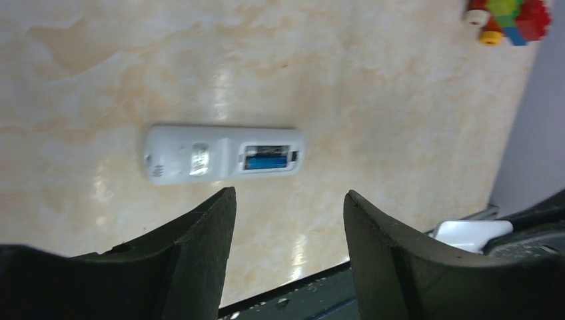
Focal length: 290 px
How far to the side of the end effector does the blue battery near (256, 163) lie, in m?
Left: 0.027 m

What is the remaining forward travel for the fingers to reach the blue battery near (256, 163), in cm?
7.9 cm

